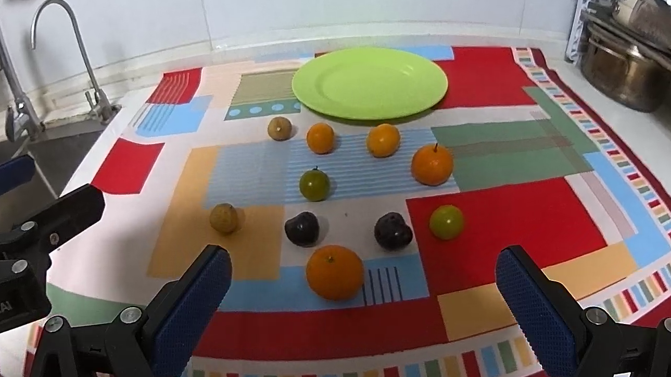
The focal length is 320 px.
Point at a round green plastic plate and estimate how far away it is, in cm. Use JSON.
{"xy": [357, 83], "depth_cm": 46.0}
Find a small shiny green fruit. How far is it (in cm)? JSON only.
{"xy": [447, 221], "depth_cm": 24.7}
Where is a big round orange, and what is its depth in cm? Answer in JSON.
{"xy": [334, 271], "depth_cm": 20.3}
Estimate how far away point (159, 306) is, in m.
0.066
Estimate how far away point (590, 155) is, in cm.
33.6
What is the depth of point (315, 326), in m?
0.200
